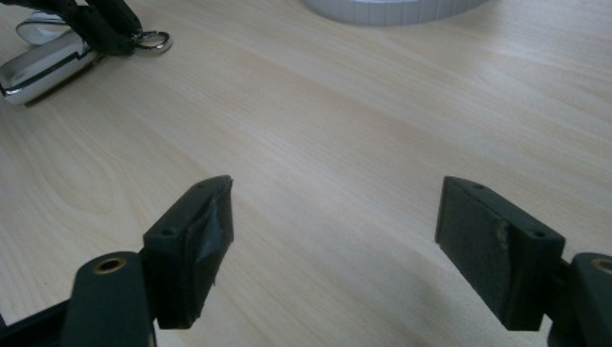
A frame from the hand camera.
- From this vantage point, how far off is the spot at (68, 51)?
- 219 millimetres
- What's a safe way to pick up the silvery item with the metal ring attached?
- Grip its body gently
- Which has more distance from the camera: the spot at (42, 122) or the spot at (186, 20)?
- The spot at (186, 20)
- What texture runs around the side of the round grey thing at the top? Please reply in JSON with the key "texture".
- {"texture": "vertical ridges"}
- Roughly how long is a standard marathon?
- About 42 kilometres
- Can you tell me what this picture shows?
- Two dark gripper fingers reach over a pale wooden surface, with a silvery item on a metal ring at the upper left and part of a round grey object at the top.
- For this image, determine the depth of the counter near (347, 109).
- 173 millimetres
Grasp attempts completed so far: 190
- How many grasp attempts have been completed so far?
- So far, 190 grasp attempts have been completed.
